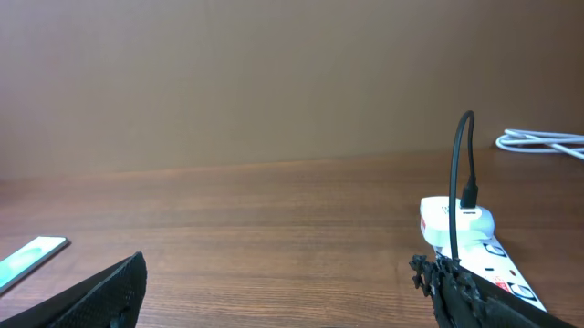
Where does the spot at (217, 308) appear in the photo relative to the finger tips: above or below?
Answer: below
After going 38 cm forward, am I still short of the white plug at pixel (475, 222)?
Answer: no
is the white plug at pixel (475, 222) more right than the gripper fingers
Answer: yes
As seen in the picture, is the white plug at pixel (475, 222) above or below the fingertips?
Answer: above
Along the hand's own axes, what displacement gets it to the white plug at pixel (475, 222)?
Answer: 19.6 cm to the right / 11.5 cm down / 18.6 cm forward
